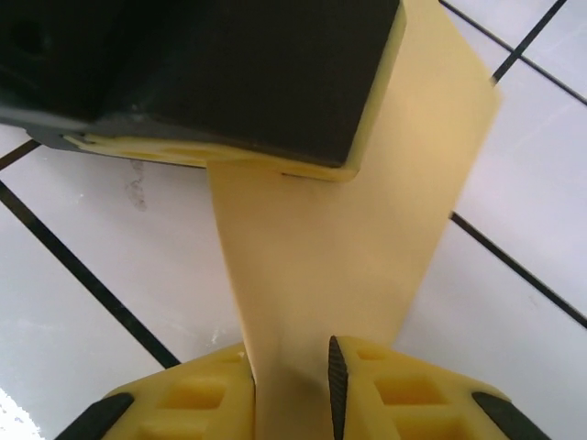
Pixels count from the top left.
what is distance of point (439, 161) to the camera
Measure in mm. Format: JSON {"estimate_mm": 139}
How far from the camera would you say point (444, 24) is in mm? Format: JSON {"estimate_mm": 173}
Looking at this photo, what's the depth of point (214, 327) in mm? Format: JSON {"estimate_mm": 106}
I'm wondering how far point (299, 351) is from point (365, 177). Measure in mm. Format: JSON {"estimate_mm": 64}
